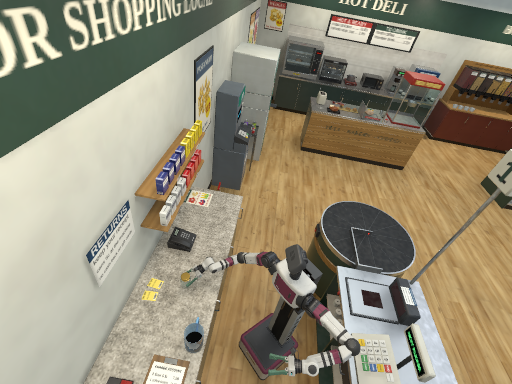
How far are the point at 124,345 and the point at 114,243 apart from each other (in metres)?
0.682

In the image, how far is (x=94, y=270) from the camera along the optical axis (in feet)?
4.645

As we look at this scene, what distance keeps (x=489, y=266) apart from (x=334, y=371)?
3.316 m

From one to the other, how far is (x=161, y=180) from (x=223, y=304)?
5.956 feet

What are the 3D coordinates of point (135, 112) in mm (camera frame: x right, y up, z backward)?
(-689, 454, -1539)

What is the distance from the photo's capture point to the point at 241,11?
4111 mm

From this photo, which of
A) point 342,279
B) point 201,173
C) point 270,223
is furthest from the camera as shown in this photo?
point 270,223

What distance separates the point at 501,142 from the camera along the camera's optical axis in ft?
22.720

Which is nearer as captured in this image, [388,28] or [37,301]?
[37,301]

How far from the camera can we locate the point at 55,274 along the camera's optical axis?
1.141 m

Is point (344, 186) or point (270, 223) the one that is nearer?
point (270, 223)

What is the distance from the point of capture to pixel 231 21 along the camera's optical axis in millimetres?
3557

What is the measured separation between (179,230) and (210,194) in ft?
2.070

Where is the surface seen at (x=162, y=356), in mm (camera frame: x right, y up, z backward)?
(-585, -1028, -1683)

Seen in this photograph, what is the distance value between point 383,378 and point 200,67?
2860 mm

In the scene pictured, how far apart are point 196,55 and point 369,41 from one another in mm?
5723

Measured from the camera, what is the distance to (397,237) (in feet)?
9.440

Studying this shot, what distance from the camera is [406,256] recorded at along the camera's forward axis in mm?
2688

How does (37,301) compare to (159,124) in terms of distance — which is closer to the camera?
(37,301)

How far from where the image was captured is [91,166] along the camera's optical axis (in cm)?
123.9

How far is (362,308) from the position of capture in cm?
216.2

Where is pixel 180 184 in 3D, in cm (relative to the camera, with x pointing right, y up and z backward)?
(-59.6, 5.9, -212.7)

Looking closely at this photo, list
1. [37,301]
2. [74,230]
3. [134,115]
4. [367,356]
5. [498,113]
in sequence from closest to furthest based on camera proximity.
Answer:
[37,301] → [74,230] → [134,115] → [367,356] → [498,113]
